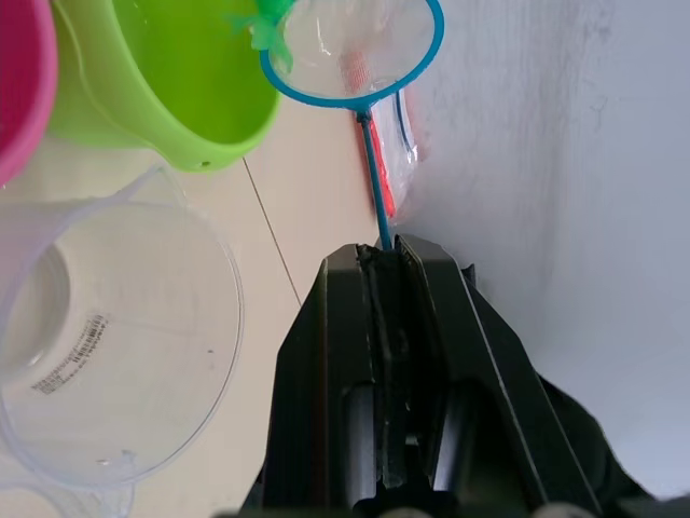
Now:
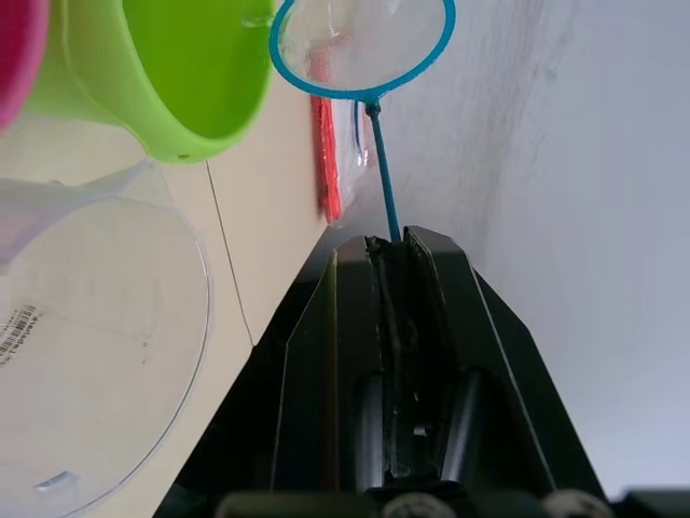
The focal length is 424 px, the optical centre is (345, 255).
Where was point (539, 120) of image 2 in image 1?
[597, 83]
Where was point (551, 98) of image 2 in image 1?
[608, 57]
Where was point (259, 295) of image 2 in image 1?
hidden
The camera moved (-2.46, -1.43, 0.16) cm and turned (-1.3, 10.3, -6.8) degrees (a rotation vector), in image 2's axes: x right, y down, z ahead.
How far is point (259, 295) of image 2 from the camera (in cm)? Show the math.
Match in image 1: hidden, so can't triangulate
Depth ≈ 45.7 cm
